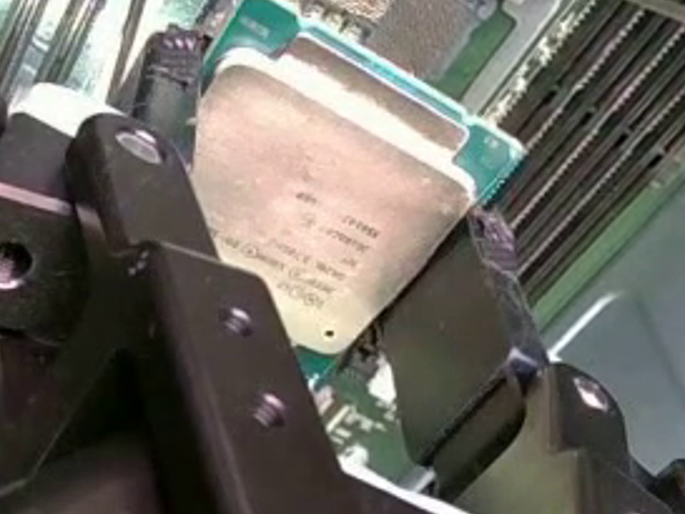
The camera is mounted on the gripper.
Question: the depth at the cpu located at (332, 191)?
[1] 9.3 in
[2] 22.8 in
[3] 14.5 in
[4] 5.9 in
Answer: [4] 5.9 in

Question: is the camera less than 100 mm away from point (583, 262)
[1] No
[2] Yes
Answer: [1] No

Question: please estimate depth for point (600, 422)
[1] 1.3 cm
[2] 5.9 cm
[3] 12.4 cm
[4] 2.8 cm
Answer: [3] 12.4 cm

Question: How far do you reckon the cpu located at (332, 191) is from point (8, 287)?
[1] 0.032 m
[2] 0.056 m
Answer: [2] 0.056 m

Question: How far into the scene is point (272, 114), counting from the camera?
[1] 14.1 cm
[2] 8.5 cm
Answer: [1] 14.1 cm

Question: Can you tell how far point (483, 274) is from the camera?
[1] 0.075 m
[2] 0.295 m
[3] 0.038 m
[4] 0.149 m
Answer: [4] 0.149 m

